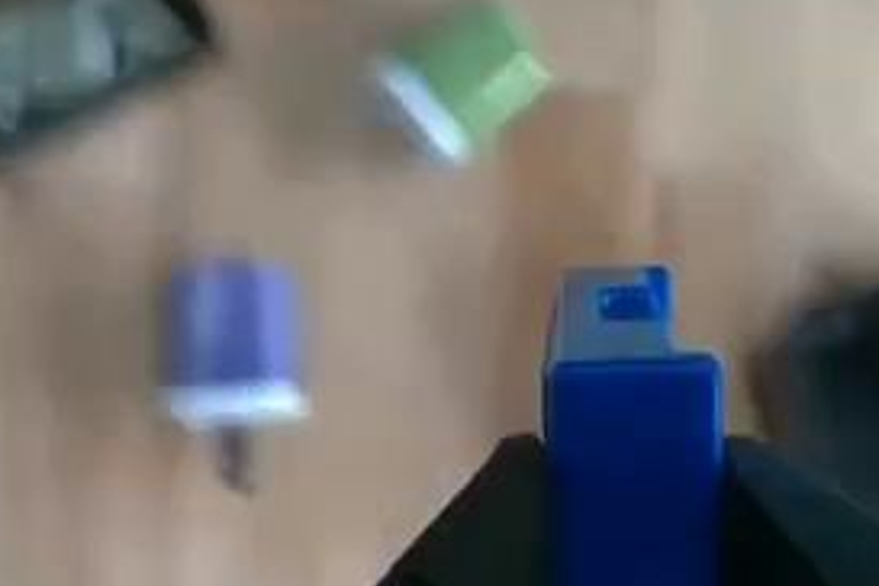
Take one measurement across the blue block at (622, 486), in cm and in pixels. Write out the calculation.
Actual span ~ 1.5 cm
Endpoints: (555, 487), (720, 485)
Apparent span = sqrt((720 - 555)**2 + (487 - 485)**2) = 165 px
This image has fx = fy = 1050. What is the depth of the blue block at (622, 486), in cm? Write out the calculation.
Depth = focal length * actual span / apparent span = 1050 * 1.5 / 165 = 9.5 cm
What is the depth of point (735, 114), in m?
0.298
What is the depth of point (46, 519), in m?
0.244
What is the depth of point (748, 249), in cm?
29.7
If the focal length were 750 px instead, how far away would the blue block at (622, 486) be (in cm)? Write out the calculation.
Depth = focal length * actual span / apparent span = 750 * 1.5 / 165 = 6.8 cm
